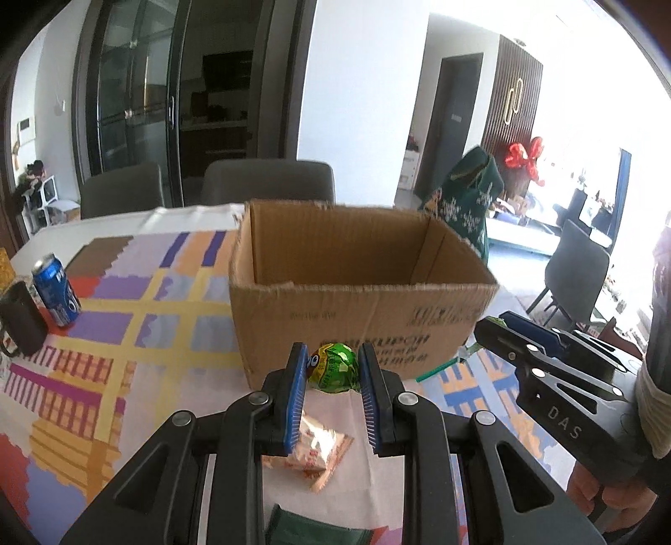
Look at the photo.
camera depth of the pale snack packet near (313, 449) - 18.0 cm
measured depth of the open cardboard box near (352, 302) - 17.8 cm
lens-to-spot at pixel (321, 187) distance - 67.4 cm
Distance (the pale snack packet near (313, 449), the green lollipop near (334, 368)) - 12.1 cm
the spot at pixel (284, 182) depth (from camera) - 65.3 cm
the green lollipop near (334, 368) depth estimate - 11.1 cm
the tablecloth near (126, 336) depth from viewpoint - 26.9 cm
the spot at pixel (282, 474) camera range - 18.8 cm
